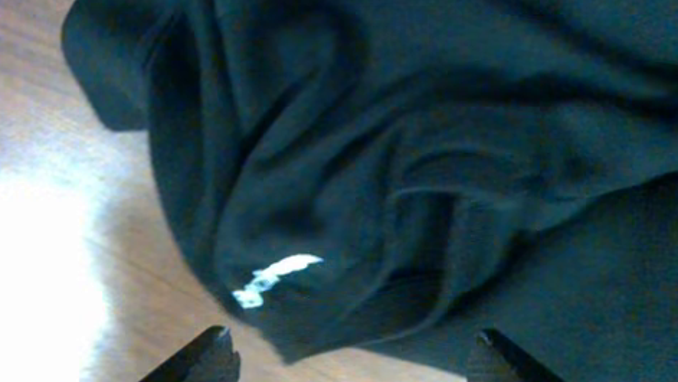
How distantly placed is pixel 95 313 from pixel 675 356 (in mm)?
266

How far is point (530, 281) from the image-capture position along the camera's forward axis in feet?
0.545

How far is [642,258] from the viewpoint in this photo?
0.521 feet

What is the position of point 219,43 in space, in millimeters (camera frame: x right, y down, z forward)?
(-47, -58, 183)

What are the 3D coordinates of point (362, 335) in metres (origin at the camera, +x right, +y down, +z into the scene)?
(0.010, 0.059, 0.192)

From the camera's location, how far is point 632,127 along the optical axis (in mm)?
148

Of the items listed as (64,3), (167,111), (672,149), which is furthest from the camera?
(64,3)

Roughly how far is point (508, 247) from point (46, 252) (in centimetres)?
24.1

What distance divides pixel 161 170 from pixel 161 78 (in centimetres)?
3.6

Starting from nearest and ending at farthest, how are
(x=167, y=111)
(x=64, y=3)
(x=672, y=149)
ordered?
(x=672, y=149) → (x=167, y=111) → (x=64, y=3)

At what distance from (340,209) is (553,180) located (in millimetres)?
76

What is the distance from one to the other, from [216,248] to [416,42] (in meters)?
0.114

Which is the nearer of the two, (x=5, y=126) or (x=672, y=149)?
(x=672, y=149)

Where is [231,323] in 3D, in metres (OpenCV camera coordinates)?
(-0.053, 0.065, 0.231)

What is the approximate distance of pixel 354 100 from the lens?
0.178m

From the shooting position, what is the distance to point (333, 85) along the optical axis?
17.7 cm

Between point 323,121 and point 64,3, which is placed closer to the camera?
point 323,121

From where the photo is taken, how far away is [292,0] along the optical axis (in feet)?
0.585

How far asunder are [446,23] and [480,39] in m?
0.013

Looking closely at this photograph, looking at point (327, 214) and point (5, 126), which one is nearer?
point (327, 214)

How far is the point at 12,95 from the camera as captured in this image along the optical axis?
257 millimetres

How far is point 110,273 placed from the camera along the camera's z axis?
0.818 ft

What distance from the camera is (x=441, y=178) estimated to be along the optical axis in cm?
16.1
